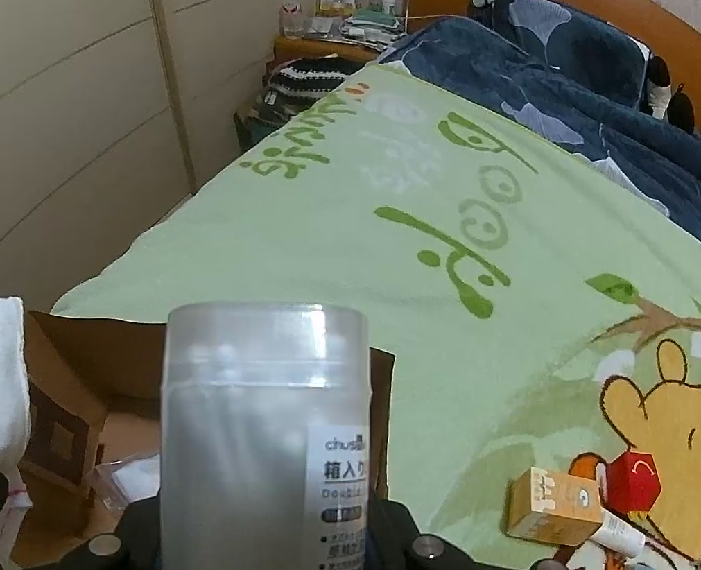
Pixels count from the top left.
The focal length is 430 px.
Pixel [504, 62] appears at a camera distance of 112.5cm.
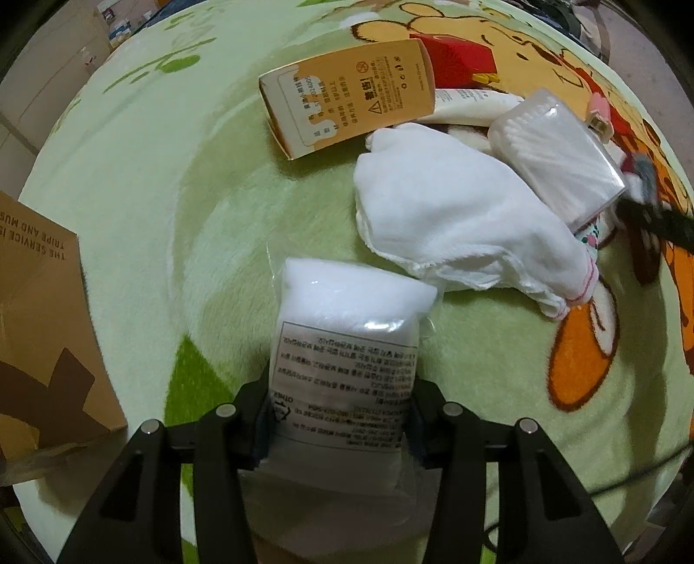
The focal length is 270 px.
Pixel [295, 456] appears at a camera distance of 7.9cm.
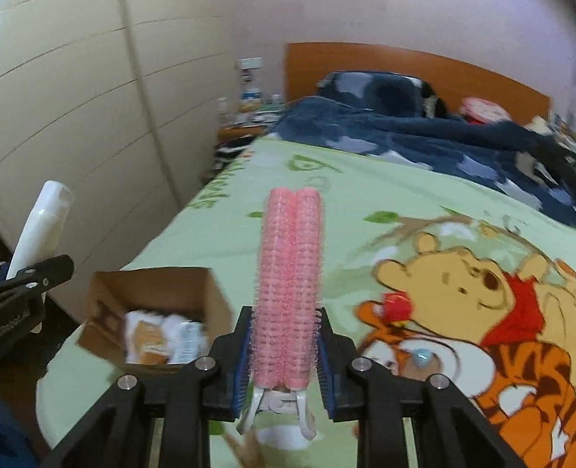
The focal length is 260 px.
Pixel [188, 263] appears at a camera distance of 58.7cm.
